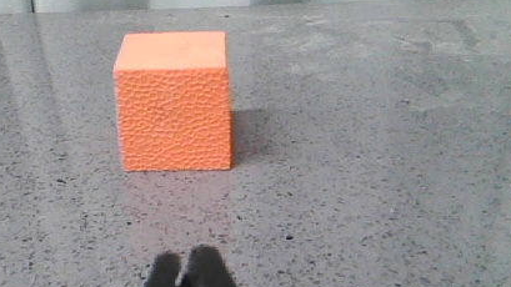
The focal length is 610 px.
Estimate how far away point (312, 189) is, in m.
0.310
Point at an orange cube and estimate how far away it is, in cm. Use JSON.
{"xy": [170, 75], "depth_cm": 30.8}
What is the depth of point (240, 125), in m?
0.383
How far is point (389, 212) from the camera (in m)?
0.289
